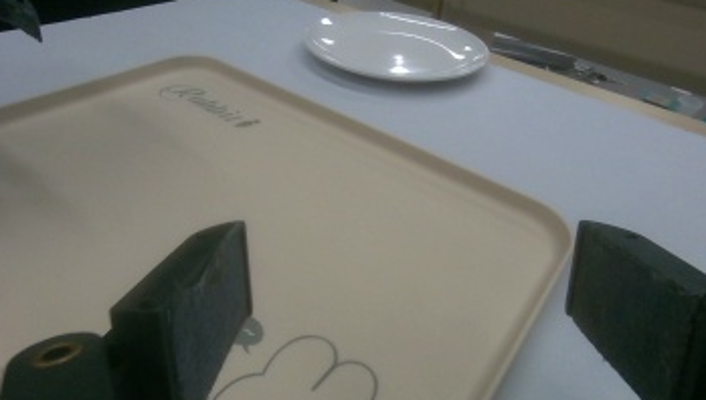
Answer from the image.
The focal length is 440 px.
**Looking at this photo, what's the depth of pixel column 498, row 265 in cm? Number only.**
25.0

**does pixel column 124, row 221 sit closer to the lens than pixel column 421, row 320 does**
no

**How far is pixel column 79, row 362 from me, looking through this camera in cm? Number only.**
6.0

**I'd like to know the distance between pixel column 421, row 320 and pixel column 456, row 384. Answer in cm. Number only.**
3.6

**What's the range from the camera to pixel column 456, row 384 in cm? Number only.**
19.2

**Answer this for the image: pixel column 381, row 190 closer to the camera than pixel column 460, row 287?**
no

